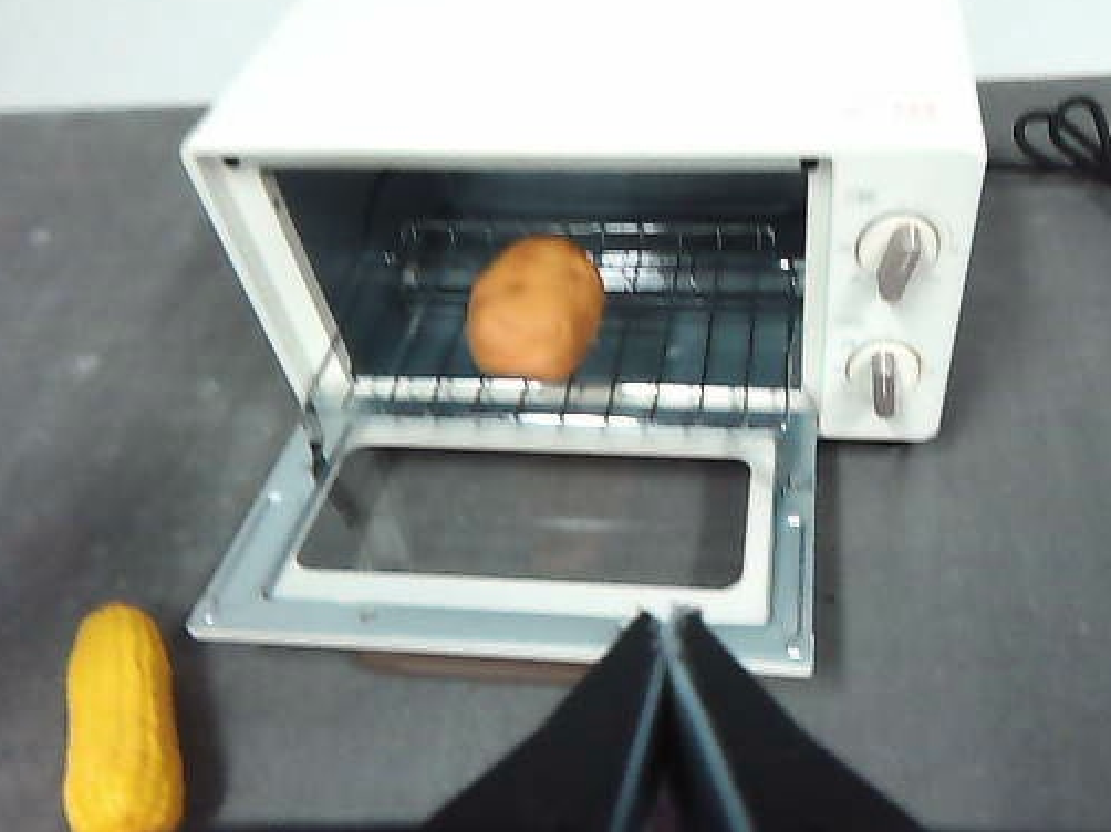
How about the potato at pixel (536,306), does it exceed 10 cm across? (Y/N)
N
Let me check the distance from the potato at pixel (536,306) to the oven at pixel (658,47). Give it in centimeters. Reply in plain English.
The estimated distance from the oven at pixel (658,47) to the potato at pixel (536,306) is 14.1 cm.
